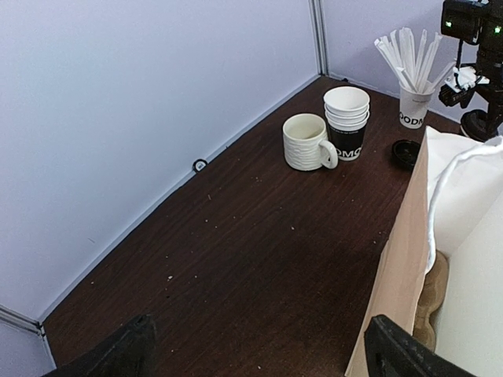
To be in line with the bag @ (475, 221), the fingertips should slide 27.2 centimetres right.
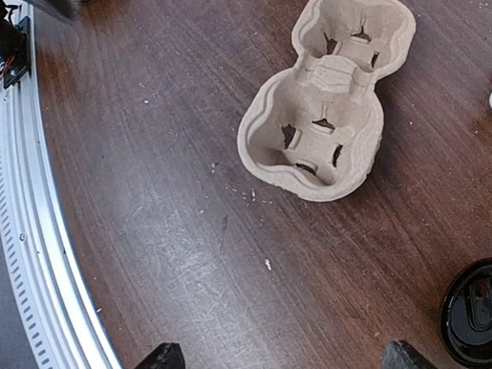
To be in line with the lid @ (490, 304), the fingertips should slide 17.0 centimetres right.
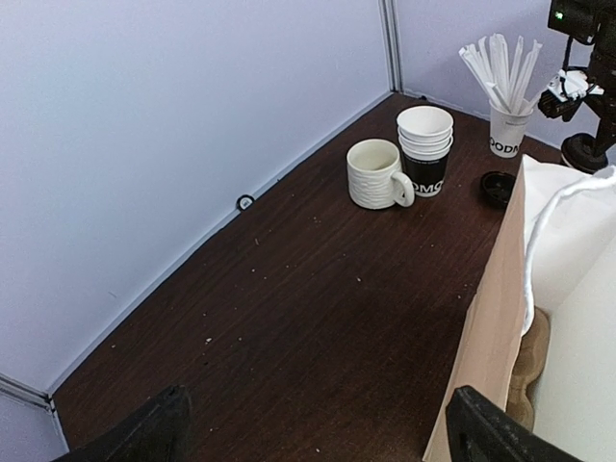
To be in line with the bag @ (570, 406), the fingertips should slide 22.9 centimetres right.
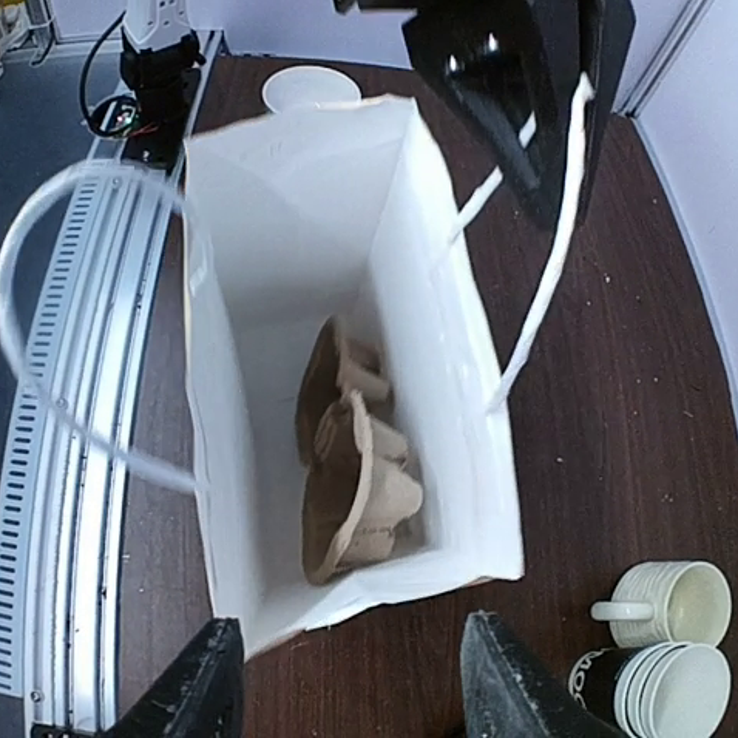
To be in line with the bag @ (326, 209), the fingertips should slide 1.2 centimetres left.
